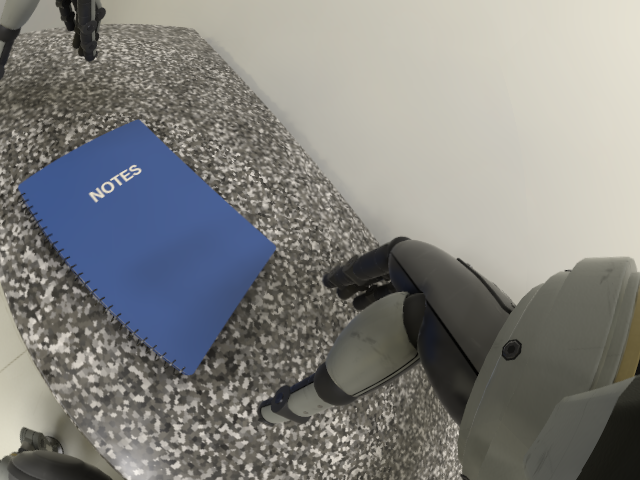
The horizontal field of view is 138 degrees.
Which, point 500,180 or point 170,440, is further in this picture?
point 500,180

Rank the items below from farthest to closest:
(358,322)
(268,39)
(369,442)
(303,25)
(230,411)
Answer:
(268,39)
(303,25)
(369,442)
(230,411)
(358,322)

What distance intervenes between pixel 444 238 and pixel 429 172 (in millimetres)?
121

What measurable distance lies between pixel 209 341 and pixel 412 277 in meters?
0.156

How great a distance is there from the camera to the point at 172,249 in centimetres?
18.8

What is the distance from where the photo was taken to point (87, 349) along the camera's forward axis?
0.409 ft

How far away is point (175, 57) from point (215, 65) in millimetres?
84

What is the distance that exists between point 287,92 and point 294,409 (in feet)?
1.665

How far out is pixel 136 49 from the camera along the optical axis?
286 mm

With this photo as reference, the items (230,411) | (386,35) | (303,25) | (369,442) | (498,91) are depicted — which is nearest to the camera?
(230,411)

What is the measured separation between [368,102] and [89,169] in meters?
0.402

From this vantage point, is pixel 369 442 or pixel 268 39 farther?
pixel 268 39

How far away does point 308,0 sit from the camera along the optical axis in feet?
1.129

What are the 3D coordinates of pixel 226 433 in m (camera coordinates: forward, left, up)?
(0.159, 0.073, -0.151)

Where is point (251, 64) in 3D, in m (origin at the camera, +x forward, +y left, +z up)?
(0.456, 0.143, 0.367)

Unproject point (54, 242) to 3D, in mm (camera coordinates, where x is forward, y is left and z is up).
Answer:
(121, 190, -2)

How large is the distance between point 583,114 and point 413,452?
1.792 feet

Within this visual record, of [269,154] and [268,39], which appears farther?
[268,39]

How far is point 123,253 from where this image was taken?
15.9 centimetres

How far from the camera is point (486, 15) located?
0.237 m

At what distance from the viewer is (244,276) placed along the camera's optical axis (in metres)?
0.221

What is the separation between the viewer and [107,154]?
17.8cm

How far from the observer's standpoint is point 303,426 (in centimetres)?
20.0
